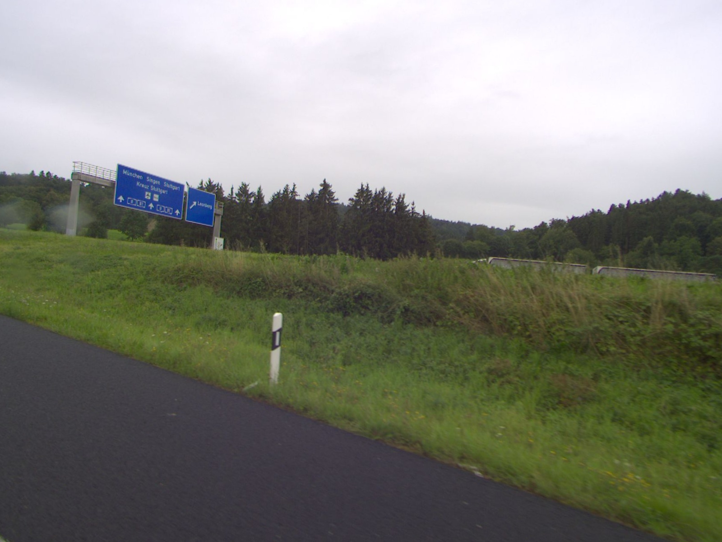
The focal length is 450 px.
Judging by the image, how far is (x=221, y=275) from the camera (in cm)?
1265

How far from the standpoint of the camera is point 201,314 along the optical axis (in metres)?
11.0

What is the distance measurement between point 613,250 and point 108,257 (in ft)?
55.5

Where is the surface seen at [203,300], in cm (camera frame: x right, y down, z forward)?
(-421, 75, 1166)

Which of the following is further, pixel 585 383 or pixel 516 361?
pixel 516 361

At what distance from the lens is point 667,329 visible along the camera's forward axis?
7.65 meters

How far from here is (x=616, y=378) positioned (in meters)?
7.35

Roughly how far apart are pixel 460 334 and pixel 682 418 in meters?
3.64

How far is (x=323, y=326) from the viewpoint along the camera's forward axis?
9733 millimetres

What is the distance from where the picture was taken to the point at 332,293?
10552mm

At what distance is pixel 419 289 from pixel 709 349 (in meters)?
5.16

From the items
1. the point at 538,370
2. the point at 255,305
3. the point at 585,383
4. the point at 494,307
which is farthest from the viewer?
the point at 255,305

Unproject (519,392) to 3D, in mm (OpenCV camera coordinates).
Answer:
(2486, 1838, 7111)

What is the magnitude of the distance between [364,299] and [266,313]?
7.69 feet

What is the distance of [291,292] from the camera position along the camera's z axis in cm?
1131

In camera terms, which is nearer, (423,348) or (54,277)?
(423,348)

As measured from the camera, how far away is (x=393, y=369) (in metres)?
7.82

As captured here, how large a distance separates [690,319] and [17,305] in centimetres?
1311

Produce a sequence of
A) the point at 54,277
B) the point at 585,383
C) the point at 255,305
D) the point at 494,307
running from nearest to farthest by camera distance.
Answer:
the point at 585,383 → the point at 494,307 → the point at 255,305 → the point at 54,277

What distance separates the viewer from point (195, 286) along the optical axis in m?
12.9

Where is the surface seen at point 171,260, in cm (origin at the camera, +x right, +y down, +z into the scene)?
(-687, -37, 1575)

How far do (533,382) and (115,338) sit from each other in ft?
22.7

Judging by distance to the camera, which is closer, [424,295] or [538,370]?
[538,370]
